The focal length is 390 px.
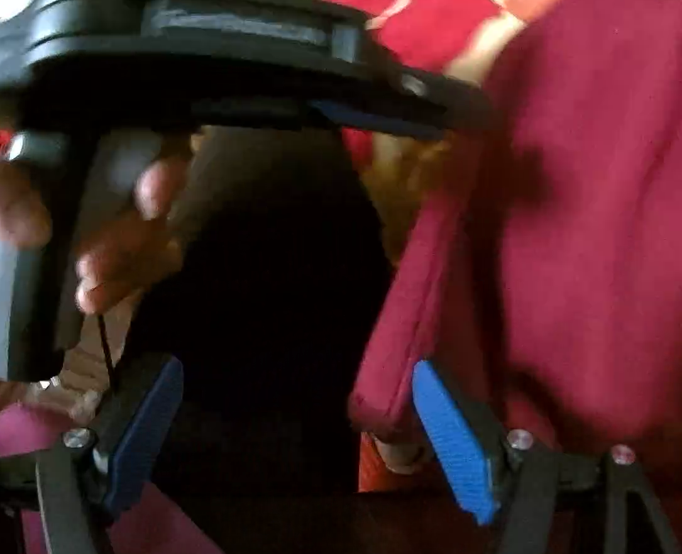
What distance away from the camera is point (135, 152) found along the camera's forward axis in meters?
0.106

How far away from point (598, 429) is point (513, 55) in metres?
0.179

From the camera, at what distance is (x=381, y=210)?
0.206 m

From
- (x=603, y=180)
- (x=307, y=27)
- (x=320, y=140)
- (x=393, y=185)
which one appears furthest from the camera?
(x=320, y=140)

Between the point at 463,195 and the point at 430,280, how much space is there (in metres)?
0.039

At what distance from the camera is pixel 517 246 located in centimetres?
14.5

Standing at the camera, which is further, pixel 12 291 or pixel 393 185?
pixel 393 185

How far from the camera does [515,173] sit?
0.151m

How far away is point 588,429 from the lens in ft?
0.350

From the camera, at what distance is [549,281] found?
131 millimetres

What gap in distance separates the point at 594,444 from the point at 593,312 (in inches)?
1.81

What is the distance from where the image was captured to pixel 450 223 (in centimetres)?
14.1

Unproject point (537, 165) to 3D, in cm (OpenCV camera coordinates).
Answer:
(8.4, -4.5, 14.4)

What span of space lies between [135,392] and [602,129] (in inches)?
7.43

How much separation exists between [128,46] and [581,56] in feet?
0.624

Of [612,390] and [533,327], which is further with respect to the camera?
[533,327]

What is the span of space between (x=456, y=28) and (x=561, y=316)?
0.204 m

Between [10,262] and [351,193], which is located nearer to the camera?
[10,262]

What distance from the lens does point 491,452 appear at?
0.074 m

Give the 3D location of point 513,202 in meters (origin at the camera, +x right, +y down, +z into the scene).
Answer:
(0.074, -0.030, 0.150)

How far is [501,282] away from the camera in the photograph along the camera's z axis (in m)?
0.149

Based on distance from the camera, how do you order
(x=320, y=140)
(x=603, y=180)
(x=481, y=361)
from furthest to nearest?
(x=320, y=140)
(x=481, y=361)
(x=603, y=180)

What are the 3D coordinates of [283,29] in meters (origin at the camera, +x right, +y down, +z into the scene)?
(-0.011, -0.054, 0.071)
